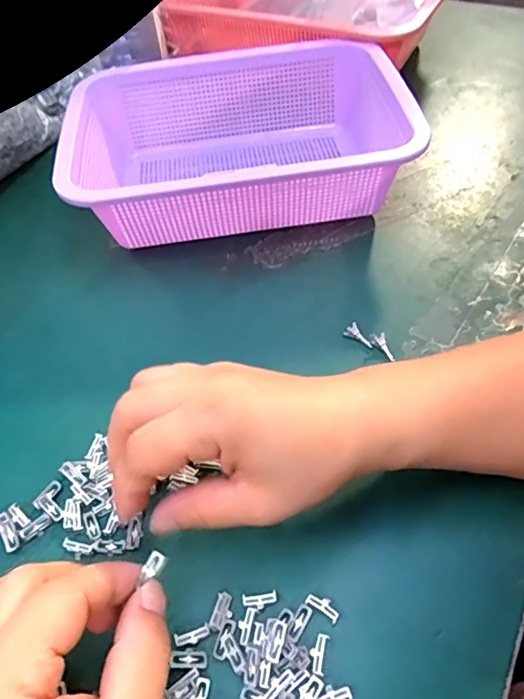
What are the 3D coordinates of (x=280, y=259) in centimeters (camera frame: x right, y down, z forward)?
(1.4, -6.9, 38.8)

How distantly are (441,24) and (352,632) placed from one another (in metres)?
0.618

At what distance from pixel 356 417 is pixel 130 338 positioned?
0.194m

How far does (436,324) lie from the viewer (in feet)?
1.109

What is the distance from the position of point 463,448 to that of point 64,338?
0.268 meters

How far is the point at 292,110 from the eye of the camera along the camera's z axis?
18.68 inches

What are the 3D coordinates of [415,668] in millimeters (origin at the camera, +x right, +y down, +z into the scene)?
(68, 142, 224)

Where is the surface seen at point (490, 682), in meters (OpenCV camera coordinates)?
(0.099, 0.144, 0.218)

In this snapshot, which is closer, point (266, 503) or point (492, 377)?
point (266, 503)

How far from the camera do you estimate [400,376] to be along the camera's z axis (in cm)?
23.8

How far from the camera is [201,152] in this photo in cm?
48.5

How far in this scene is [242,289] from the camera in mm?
371

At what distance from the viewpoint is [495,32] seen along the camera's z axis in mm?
580

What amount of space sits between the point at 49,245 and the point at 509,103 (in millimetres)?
452

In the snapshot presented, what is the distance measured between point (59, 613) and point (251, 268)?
0.880ft

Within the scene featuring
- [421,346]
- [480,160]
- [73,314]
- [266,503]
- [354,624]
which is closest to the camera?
[266,503]

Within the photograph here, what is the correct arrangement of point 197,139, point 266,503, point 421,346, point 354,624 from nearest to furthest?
1. point 266,503
2. point 354,624
3. point 421,346
4. point 197,139

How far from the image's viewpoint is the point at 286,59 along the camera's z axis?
44.5 centimetres

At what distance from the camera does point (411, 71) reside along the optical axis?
541 mm

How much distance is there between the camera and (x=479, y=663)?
0.223m

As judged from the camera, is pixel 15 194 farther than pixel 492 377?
Yes

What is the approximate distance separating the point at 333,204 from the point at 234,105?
159mm
